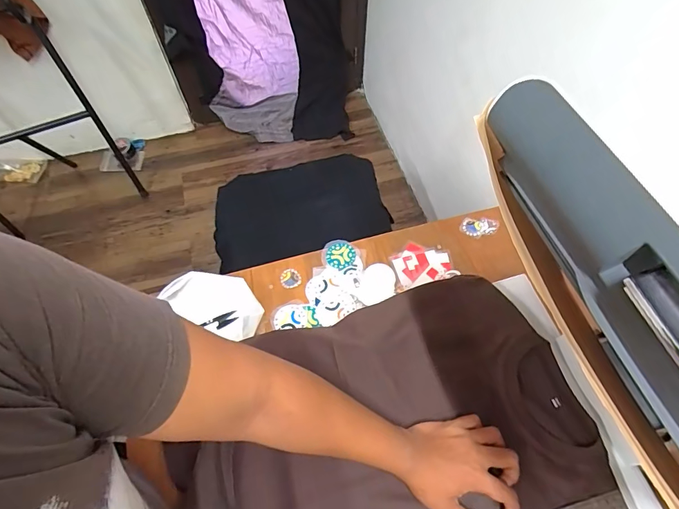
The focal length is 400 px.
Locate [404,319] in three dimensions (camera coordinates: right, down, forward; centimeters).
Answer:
(9.8, 9.9, 61.1)

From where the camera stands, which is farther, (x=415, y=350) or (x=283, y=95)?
(x=283, y=95)

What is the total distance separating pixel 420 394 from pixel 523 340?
0.178 meters

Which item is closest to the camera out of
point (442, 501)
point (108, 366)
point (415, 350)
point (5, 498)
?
point (5, 498)

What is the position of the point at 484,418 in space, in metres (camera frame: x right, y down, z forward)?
(0.199, 0.225, 0.556)

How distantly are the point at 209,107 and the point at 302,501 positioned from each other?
6.265ft

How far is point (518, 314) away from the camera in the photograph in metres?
0.618

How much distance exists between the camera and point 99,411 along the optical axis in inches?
10.34

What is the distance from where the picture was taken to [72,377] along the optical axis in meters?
0.242

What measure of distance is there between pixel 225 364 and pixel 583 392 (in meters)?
0.542

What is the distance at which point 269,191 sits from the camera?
1173mm

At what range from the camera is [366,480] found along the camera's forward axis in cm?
51.8

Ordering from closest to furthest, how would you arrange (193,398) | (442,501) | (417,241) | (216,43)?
(193,398)
(442,501)
(417,241)
(216,43)

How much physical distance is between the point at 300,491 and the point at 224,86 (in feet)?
6.018

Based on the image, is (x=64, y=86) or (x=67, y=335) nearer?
(x=67, y=335)

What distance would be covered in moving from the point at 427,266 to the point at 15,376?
67.4 cm

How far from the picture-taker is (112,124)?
1.868 metres

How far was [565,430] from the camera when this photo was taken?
0.547 meters

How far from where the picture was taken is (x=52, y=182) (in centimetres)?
192.6

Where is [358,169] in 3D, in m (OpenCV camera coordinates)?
(0.055, -0.243, 1.161)

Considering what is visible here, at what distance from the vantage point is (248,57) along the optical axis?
1869 mm

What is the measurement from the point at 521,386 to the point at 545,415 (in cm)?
4.6

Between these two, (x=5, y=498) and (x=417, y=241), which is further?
(x=417, y=241)
